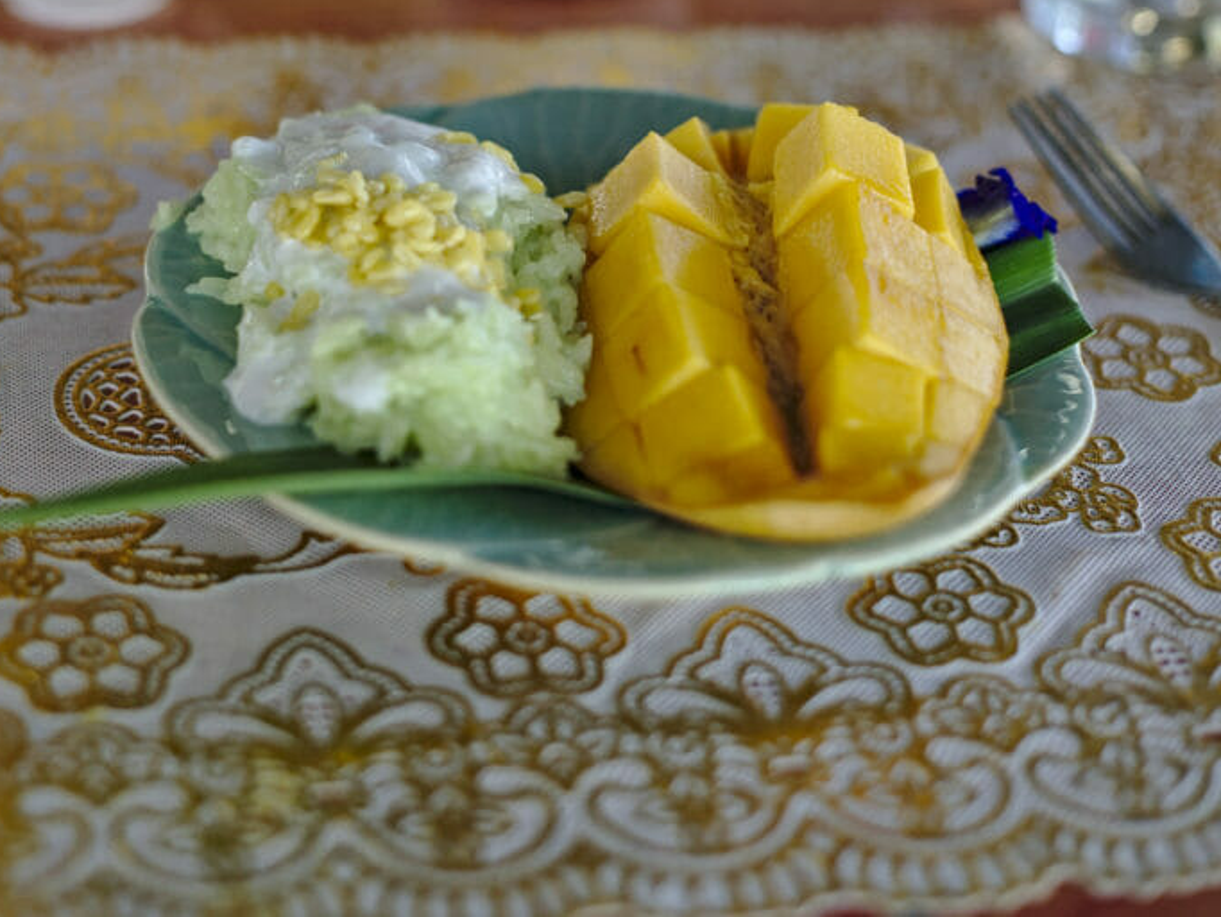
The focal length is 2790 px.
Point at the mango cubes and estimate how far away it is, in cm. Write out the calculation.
Location: (783, 326)
Edges: (661, 137), (903, 518)
Size in pixels = √((903 - 661)² + (518 - 137)²) = 451 px
True size ≈ 9.5 cm
Distance = focal length × true size / size in pixels = 2790 × 9.5 / 451 = 58.8 cm
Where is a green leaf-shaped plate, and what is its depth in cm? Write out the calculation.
Location: (561, 522)
Edges: (135, 330), (1037, 484)
Size in pixels = √((1037 - 135)² + (484 - 330)²) = 915 px
True size ≈ 18.7 cm
Distance = focal length × true size / size in pixels = 2790 × 18.7 / 915 = 57.0 cm
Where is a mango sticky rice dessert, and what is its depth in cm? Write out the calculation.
Location: (396, 291)
Edges: (221, 165), (575, 452)
Size in pixels = √((575 - 221)² + (452 - 165)²) = 456 px
True size ≈ 9.6 cm
Distance = focal length × true size / size in pixels = 2790 × 9.6 / 456 = 58.7 cm
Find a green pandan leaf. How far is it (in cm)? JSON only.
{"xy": [249, 486], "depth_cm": 54.9}
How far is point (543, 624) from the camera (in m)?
0.585
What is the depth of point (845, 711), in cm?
56.7
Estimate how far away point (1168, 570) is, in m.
0.608
